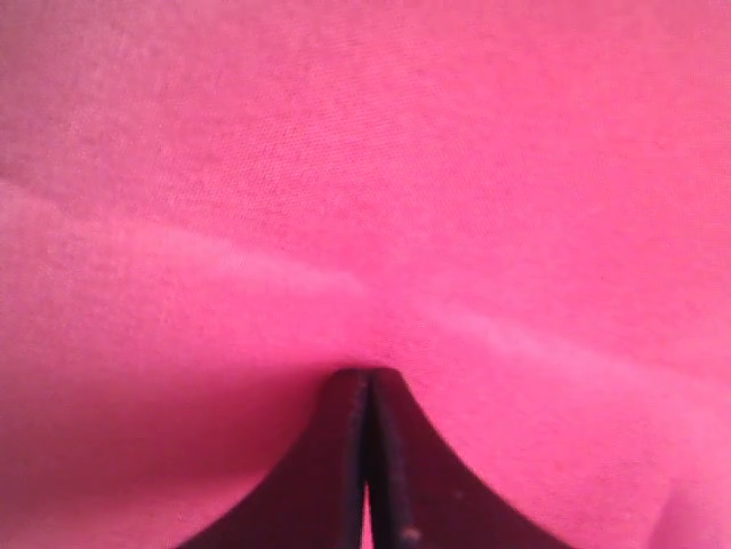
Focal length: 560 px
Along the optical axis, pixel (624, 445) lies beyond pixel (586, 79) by 2.9 cm.
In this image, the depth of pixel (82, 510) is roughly 10.5 cm.
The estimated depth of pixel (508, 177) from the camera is 10.7 cm.
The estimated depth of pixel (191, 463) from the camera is 10.8 cm.
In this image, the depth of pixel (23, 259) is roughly 8.7 cm.
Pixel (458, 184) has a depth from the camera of 10.4 cm.
